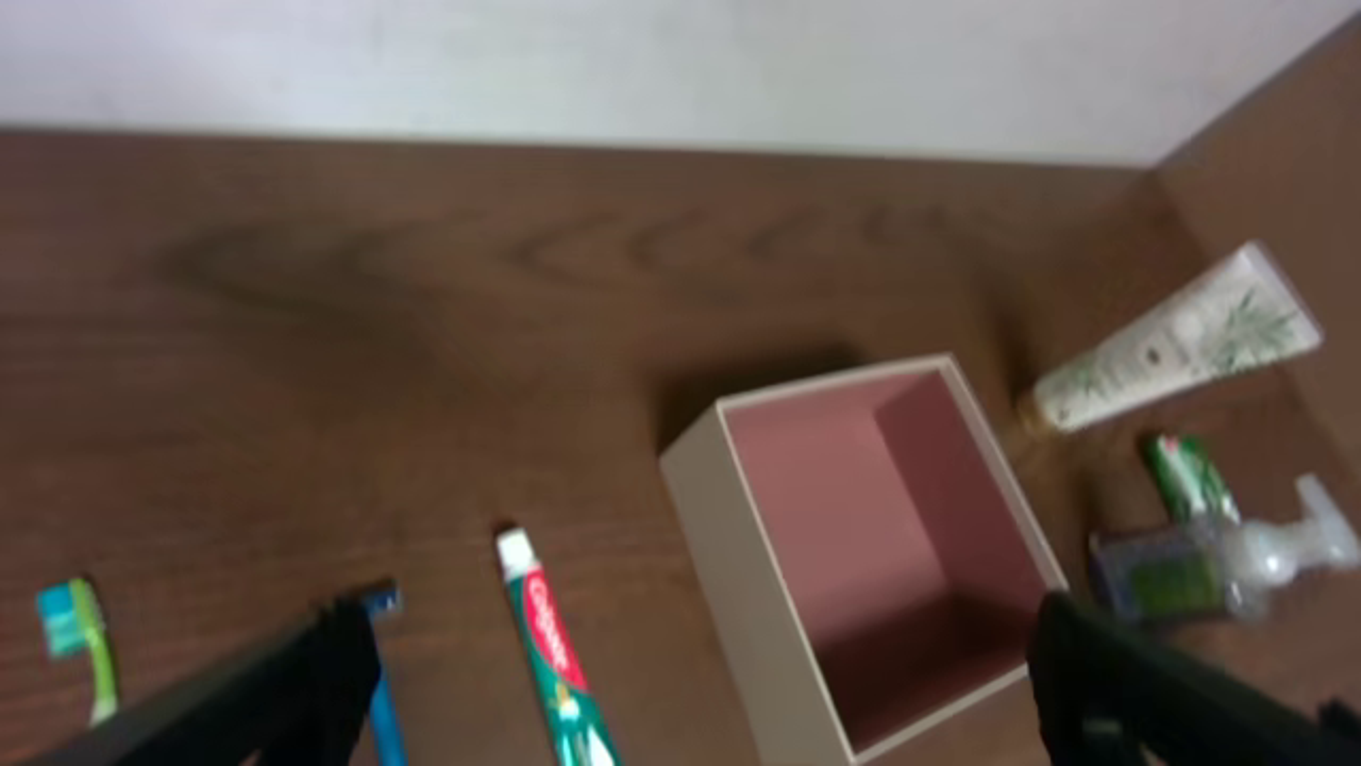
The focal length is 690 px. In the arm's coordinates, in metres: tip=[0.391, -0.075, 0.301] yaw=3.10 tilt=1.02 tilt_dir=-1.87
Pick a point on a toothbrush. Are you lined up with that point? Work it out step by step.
Toothbrush: pixel (69, 605)
Going straight down, the gripper lands at: (444, 726)
Error right in the picture: about -0.172 m
Error up in the picture: about 0.044 m
Picture right, in the arm's axes = (cos(yaw), sin(yaw)) = (cos(3.10), sin(3.10)) = (-0.999, 0.042)
Picture up, in the arm's axes = (-sin(yaw), cos(yaw)) = (-0.042, -0.999)
Move = error right * picture right + error up * picture up = -0.172 * (-0.999, 0.042) + 0.044 * (-0.042, -0.999) = (0.170, -0.051) m
New position = tip + move = (0.391, -0.075) + (0.170, -0.051) = (0.561, -0.126) m
Distance to move = sqrt(0.170^2 + (-0.051)^2) = 0.177 m
Lined up (within 0.02 m)? 0.177 >= 0.02, so no
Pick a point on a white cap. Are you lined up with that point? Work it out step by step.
White cap: pixel (513, 541)
Going straight down, the gripper lands at: (444, 726)
Error right in the picture: about 0.019 m
Error up in the picture: about 0.093 m
Picture right, in the arm's axes = (cos(yaw), sin(yaw)) = (cos(3.10), sin(3.10)) = (-0.999, 0.042)
Picture up, in the arm's axes = (-sin(yaw), cos(yaw)) = (-0.042, -0.999)
Move = error right * picture right + error up * picture up = 0.019 * (-0.999, 0.042) + 0.093 * (-0.042, -0.999) = (-0.023, -0.092) m
New position = tip + move = (0.391, -0.075) + (-0.023, -0.092) = (0.368, -0.167) m
Distance to move = sqrt((-0.023)^2 + (-0.092)^2) = 0.095 m
Lined up (within 0.02 m)? 0.095 >= 0.02, so no
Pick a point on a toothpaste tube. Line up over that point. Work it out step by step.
Toothpaste tube: pixel (575, 735)
Going straight down, the gripper lands at: (444, 726)
Error right in the picture: about 0.063 m
Error up in the picture: about -0.002 m
Picture right, in the arm's axes = (cos(yaw), sin(yaw)) = (cos(3.10), sin(3.10)) = (-0.999, 0.042)
Picture up, in the arm's axes = (-sin(yaw), cos(yaw)) = (-0.042, -0.999)
Move = error right * picture right + error up * picture up = 0.063 * (-0.999, 0.042) + (-0.002) * (-0.042, -0.999) = (-0.063, 0.005) m
New position = tip + move = (0.391, -0.075) + (-0.063, 0.005) = (0.328, -0.070) m
Distance to move = sqrt((-0.063)^2 + 0.005^2) = 0.063 m
Already lined up (within 0.02 m)? 0.063 >= 0.02, so no
